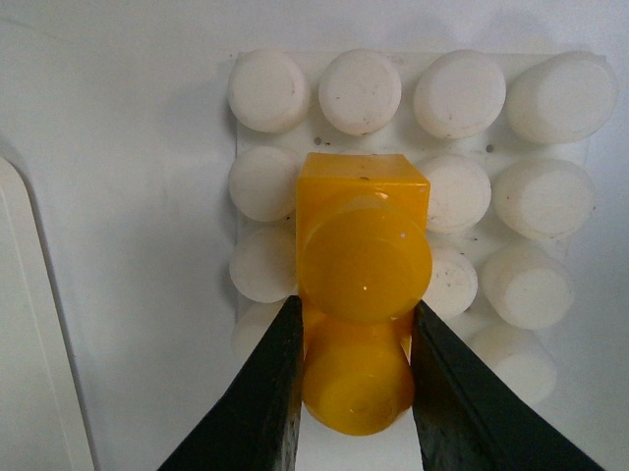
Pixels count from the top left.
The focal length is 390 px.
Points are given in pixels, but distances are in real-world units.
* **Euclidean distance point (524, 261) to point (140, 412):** 19.6 centimetres
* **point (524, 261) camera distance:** 13.7 centimetres
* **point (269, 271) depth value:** 14.6 centimetres
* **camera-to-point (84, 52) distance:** 15.7 centimetres
